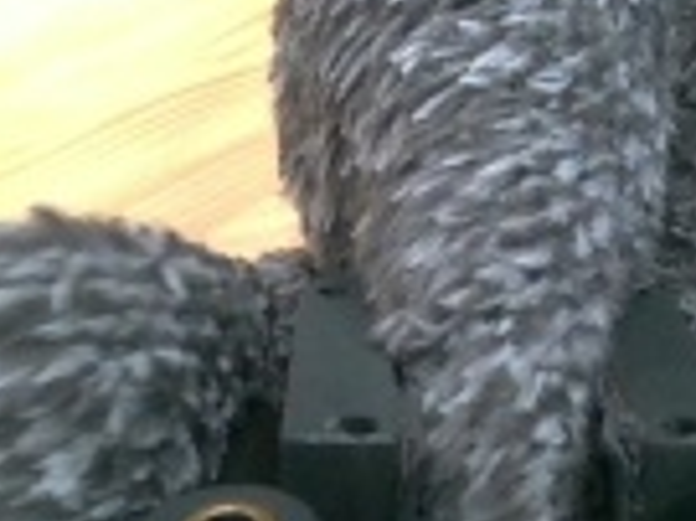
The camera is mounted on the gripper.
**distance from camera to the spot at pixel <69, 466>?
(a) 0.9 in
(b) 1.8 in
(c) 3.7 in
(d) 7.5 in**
c

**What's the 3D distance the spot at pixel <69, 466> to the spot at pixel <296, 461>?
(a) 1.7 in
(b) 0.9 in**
b

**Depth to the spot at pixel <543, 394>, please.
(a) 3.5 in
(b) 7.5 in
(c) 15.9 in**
a

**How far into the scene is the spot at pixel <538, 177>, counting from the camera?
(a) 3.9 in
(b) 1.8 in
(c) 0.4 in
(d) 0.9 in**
a

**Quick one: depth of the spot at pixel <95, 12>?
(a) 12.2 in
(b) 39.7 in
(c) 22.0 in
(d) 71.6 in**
a

